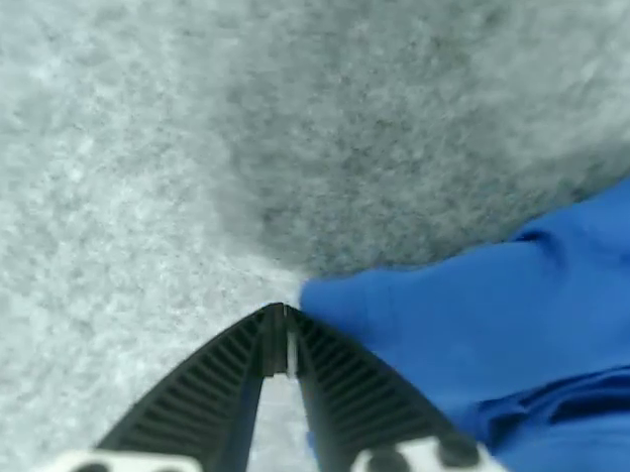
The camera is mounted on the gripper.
[request] Camera-wise, the point at (x=317, y=177) or the blue shirt @ (x=465, y=319), which is closer?
[reply] the blue shirt @ (x=465, y=319)
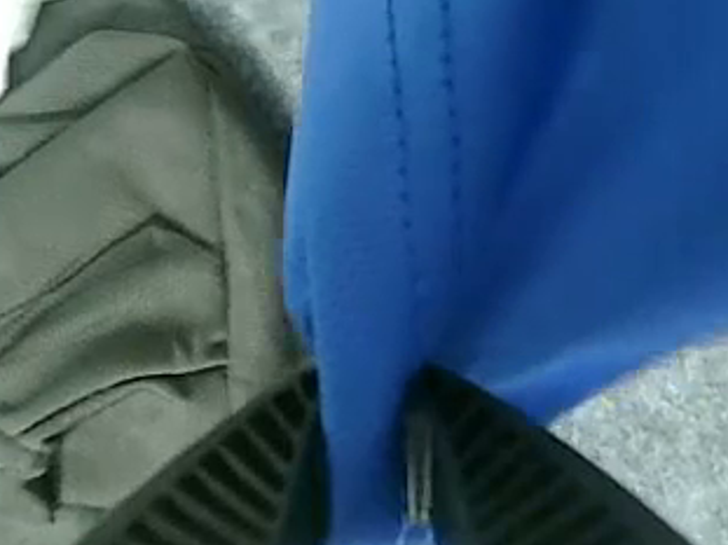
[request] Camera-wise, the point at (x=319, y=532) or the olive shirt @ (x=55, y=319), which is closer?
[reply] the point at (x=319, y=532)
